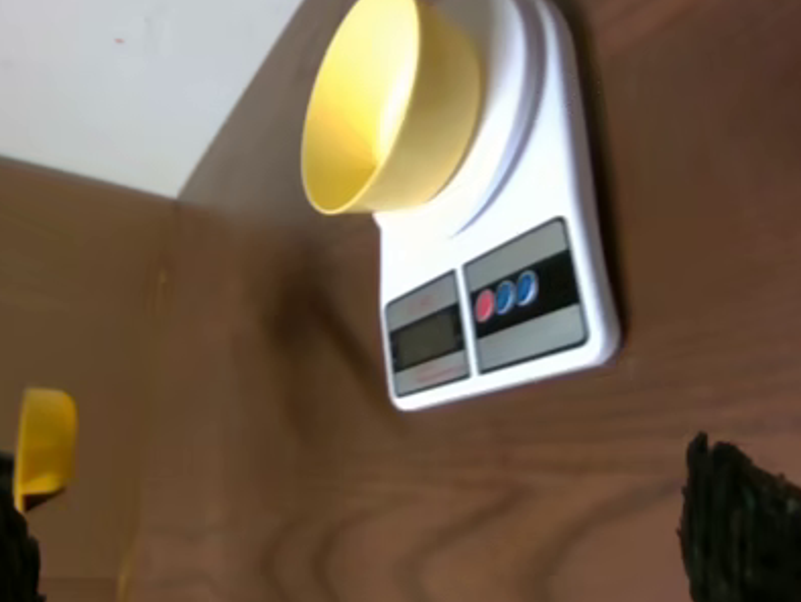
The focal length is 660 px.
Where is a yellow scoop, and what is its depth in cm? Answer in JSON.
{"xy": [423, 96], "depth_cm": 28.9}
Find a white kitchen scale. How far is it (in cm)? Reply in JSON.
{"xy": [499, 320], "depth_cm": 30.4}
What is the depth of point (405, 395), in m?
0.366
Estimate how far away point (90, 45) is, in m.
0.796
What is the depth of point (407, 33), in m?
0.345
